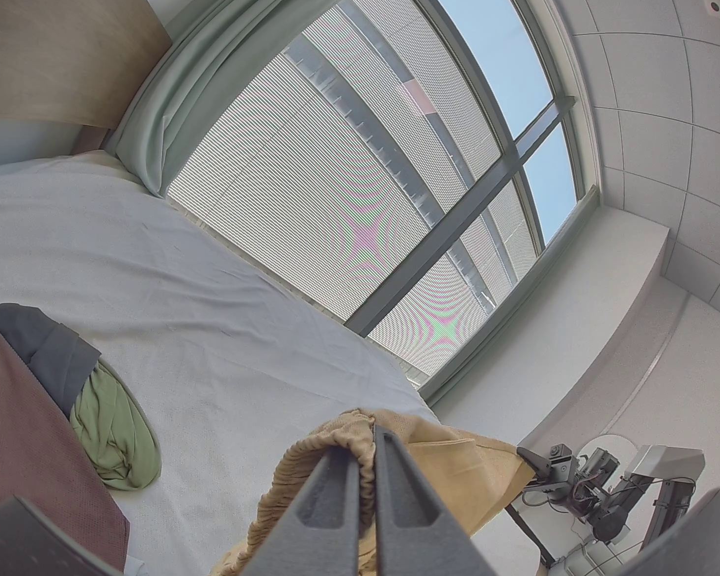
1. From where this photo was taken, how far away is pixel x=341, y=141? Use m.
1.126
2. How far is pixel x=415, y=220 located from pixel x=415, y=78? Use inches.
32.1
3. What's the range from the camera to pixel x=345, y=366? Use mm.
967
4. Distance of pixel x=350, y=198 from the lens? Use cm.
129.3
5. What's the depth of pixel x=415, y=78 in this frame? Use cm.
110.6
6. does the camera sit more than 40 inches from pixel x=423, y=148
Yes.
